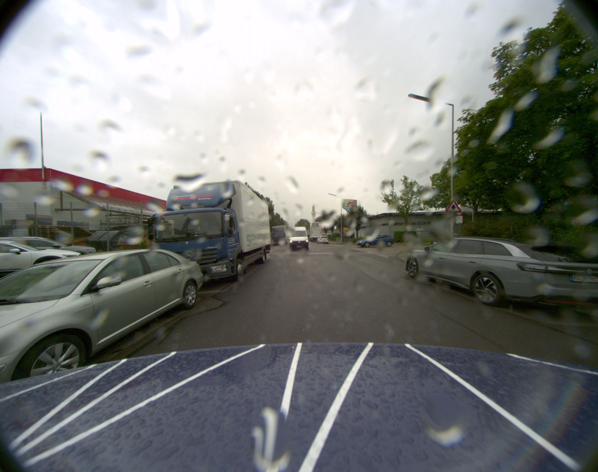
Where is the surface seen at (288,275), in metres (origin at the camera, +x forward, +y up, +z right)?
(8.80, -1.58, -0.49)

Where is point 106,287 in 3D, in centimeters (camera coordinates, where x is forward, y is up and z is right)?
(285, -66, -262)

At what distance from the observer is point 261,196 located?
3712 centimetres

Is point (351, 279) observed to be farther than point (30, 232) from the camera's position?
No

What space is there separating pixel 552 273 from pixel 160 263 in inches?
293

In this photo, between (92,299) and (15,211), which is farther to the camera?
(15,211)

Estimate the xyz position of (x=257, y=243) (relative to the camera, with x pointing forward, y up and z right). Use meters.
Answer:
(10.33, -0.23, -2.11)

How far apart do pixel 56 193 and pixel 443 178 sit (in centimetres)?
3979

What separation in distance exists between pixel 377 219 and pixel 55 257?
139ft

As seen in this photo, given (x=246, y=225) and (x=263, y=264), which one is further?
(x=263, y=264)

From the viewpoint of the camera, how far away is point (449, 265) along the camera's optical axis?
5.77 metres

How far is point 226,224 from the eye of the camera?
750 centimetres

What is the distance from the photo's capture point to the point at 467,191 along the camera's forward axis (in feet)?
51.0

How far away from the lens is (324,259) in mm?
14936

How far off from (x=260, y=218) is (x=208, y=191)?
15.3 feet

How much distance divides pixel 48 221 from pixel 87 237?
361 centimetres

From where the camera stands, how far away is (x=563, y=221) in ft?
42.0

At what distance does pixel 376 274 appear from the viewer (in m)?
8.87

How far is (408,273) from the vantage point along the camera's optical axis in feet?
26.1

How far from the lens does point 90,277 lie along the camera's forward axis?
3015 mm

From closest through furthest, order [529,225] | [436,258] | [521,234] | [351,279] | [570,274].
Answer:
[570,274] < [436,258] < [351,279] < [521,234] < [529,225]

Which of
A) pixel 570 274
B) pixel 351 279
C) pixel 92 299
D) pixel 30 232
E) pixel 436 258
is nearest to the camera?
pixel 92 299

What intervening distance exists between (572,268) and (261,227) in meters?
10.7
